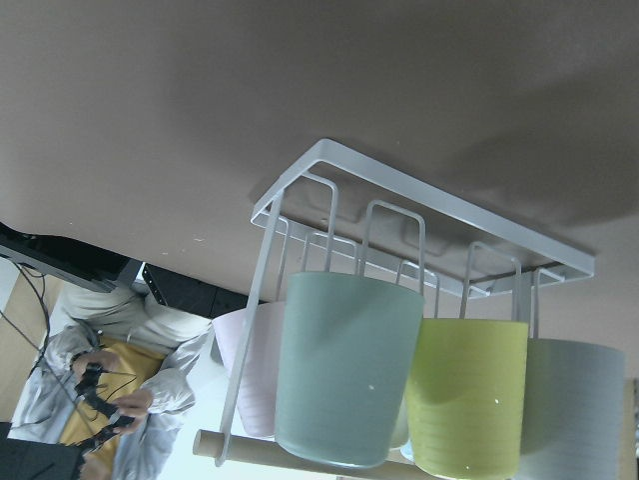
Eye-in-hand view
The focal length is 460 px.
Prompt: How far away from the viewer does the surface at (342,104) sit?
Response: 229 millimetres

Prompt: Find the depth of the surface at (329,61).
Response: 203 millimetres

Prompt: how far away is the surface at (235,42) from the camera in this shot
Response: 204 millimetres

